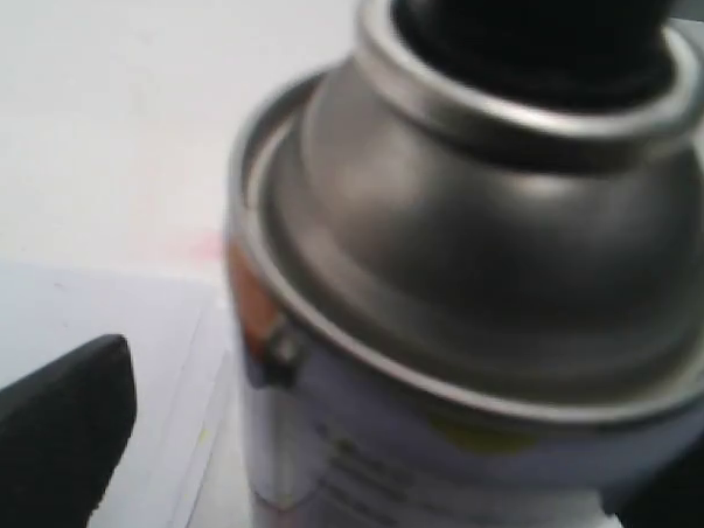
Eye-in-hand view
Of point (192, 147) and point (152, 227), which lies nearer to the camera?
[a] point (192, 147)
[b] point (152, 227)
[b] point (152, 227)
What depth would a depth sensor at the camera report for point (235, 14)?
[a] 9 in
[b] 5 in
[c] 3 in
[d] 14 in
[d] 14 in
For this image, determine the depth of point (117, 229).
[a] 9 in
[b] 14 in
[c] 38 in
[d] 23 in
[a] 9 in
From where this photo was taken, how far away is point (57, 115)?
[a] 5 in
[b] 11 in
[b] 11 in
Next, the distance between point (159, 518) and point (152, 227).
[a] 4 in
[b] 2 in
[a] 4 in
